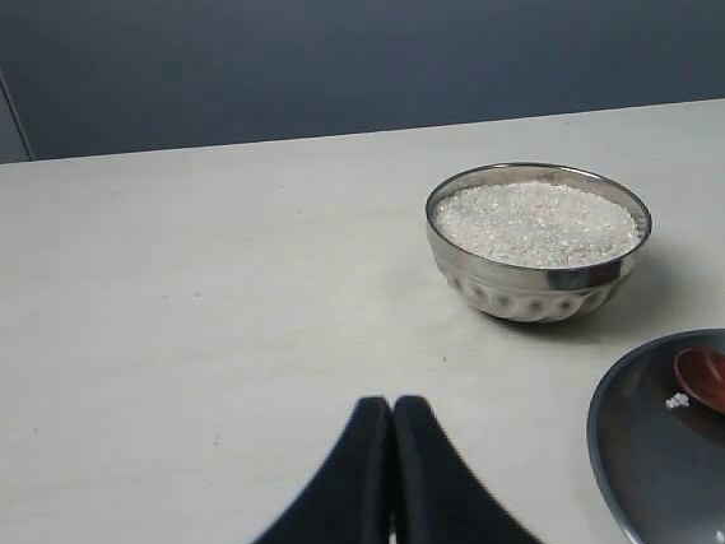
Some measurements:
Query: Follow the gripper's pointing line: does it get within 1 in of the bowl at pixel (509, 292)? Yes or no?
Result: No
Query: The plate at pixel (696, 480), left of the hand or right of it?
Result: Right
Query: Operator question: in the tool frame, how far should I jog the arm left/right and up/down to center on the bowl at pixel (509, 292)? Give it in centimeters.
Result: 6.9 cm right and 6.0 cm down
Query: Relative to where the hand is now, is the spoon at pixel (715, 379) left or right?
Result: Right
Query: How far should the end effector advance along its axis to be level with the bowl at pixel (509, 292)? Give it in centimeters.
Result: Approx. 22.8 cm
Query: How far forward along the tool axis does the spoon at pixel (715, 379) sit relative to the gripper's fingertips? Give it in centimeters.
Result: Approx. 20.4 cm
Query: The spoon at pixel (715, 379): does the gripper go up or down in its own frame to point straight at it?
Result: Down
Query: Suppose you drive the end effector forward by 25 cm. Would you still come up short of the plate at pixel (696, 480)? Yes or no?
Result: No
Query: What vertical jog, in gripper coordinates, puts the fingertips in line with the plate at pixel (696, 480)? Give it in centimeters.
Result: 12.7 cm down
